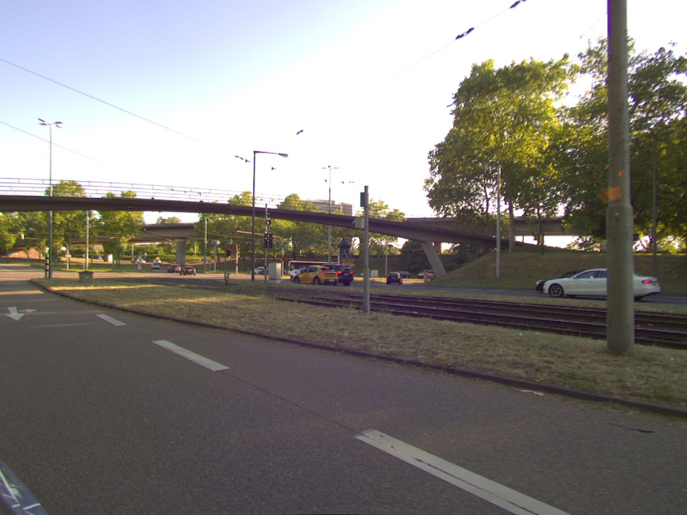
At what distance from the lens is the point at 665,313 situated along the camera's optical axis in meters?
11.4

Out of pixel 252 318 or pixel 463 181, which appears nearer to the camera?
pixel 252 318

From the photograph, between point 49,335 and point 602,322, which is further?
point 602,322

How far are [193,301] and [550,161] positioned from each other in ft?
105

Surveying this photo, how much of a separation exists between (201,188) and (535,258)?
30134mm

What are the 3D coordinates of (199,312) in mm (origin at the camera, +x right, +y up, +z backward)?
(-3780, -1396, -11147)

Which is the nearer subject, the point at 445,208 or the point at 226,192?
the point at 226,192

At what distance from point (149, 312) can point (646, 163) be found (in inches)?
1298

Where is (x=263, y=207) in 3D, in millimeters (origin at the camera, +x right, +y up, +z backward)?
(-7087, 4363, -38063)

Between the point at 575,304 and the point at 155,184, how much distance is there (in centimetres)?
3165

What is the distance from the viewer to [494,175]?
4700cm

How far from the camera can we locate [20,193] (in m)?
31.1

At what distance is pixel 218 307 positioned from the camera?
1243 cm

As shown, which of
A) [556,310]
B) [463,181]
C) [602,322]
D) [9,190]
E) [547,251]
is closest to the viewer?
[602,322]

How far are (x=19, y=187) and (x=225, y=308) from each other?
28.4 metres

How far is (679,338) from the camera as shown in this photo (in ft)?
23.6

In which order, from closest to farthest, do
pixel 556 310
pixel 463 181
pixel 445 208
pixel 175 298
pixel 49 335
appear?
pixel 49 335 → pixel 556 310 → pixel 175 298 → pixel 463 181 → pixel 445 208

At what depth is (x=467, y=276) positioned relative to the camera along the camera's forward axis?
42.8 metres

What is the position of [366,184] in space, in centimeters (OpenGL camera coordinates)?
(59, 184, -1117)

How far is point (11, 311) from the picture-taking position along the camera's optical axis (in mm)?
13394

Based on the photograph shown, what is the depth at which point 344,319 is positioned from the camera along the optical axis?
9515mm

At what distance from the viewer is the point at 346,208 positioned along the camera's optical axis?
45519 millimetres

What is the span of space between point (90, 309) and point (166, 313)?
4.35 metres
